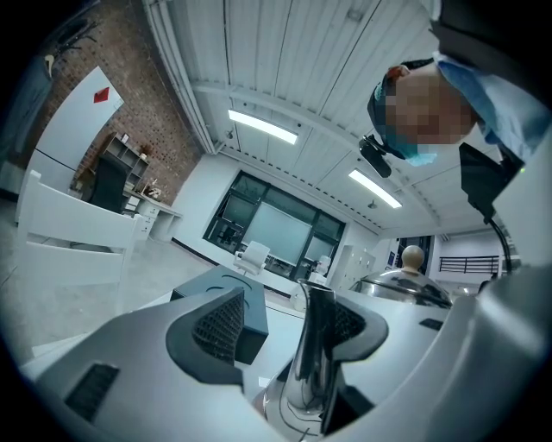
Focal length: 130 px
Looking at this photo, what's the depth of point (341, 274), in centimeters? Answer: around 281.6 cm
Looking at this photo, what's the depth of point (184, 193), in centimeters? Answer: around 290.4 cm
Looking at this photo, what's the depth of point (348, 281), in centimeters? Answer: around 275.7 cm
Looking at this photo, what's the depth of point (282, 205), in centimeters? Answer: around 359.2 cm
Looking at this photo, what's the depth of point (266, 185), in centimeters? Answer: around 360.0 cm
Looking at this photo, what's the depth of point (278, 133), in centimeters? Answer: around 169.6 cm
